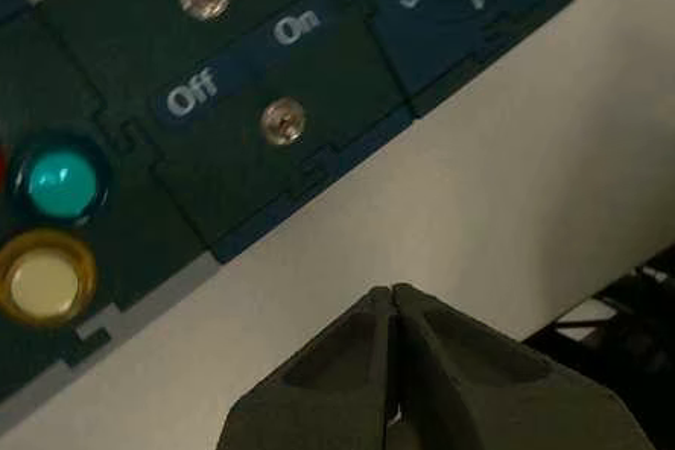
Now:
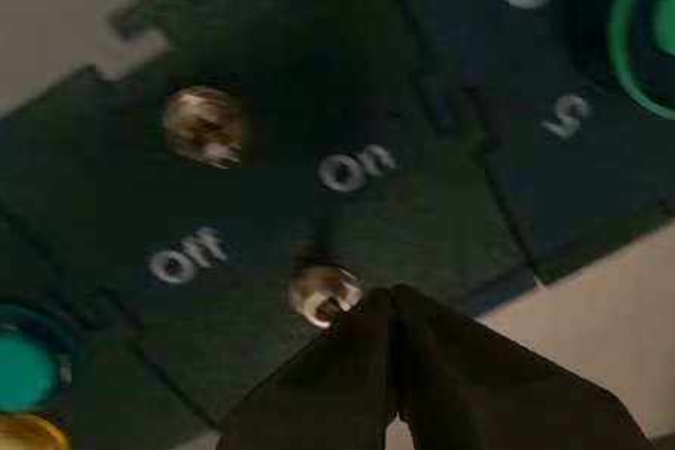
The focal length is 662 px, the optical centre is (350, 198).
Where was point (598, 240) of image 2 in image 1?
[443, 82]
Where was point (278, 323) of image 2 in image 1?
[255, 147]
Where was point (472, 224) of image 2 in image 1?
[368, 69]
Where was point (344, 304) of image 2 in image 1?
[297, 130]
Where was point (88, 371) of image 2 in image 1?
[117, 195]
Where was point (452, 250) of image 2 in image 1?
[359, 89]
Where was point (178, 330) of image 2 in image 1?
[184, 156]
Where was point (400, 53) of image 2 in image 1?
out of view
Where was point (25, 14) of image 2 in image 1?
out of view
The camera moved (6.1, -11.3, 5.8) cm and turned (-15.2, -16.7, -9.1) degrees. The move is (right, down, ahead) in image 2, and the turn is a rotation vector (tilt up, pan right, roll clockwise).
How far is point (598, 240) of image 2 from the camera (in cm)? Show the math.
In image 1: (443, 82)
Lens distortion: small
Corrected for the turn = (443, 82) rotated by (15.2, 16.7, 9.1) degrees = (711, -98)
Shift in y = -98 - 240 = -338 px
Pixels from centre = -98 - 198 = -296 px
Depth = (focal length × move down - pixels from centre × move ahead) / shift = (662 × (-11.3) - (-296) × 5.8) / (-338) = (-7480.6 - (-1716.8)) / (-338) = -5763.8 / (-338) = 17.1 cm
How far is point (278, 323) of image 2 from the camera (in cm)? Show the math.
In image 1: (255, 147)
Lens distortion: small
Corrected for the turn = (255, 147) rotated by (15.2, 16.7, 9.1) degrees = (475, -38)
Shift in y = -38 - 323 = -361 px
Pixels from centre = -38 - 198 = -236 px
Depth = (focal length × move down - pixels from centre × move ahead) / shift = (662 × (-11.3) - (-236) × 5.8) / (-361) = (-7480.6 - (-1368.8)) / (-361) = -6111.8 / (-361) = 16.9 cm
